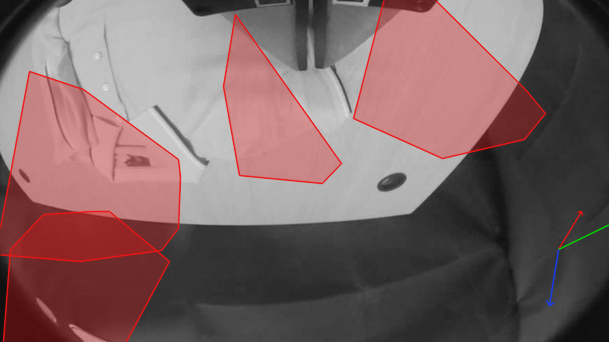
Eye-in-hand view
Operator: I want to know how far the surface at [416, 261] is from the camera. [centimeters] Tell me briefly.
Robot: The depth at the surface at [416, 261] is 41.3 cm.
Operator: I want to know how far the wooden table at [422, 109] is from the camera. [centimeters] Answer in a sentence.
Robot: The estimated depth of the wooden table at [422, 109] from the camera is 22.2 cm.
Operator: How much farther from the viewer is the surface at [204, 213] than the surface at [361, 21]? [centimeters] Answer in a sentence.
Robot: The depth of the surface at [204, 213] exceeds that of the surface at [361, 21] by 28.4 cm.
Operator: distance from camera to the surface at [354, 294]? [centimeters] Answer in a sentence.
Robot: The distance from the camera to the surface at [354, 294] comes out to 34.3 cm.
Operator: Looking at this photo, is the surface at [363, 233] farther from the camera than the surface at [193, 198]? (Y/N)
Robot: Y
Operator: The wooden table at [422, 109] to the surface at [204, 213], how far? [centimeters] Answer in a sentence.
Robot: The estimated distance from the surface at [204, 213] to the wooden table at [422, 109] is 38.1 cm.
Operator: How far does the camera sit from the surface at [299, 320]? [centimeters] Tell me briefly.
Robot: The depth at the surface at [299, 320] is 29.0 cm.
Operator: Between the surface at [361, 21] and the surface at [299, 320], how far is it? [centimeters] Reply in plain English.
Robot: Straight-line distance, the surface at [299, 320] to the surface at [361, 21]: 42.1 cm.
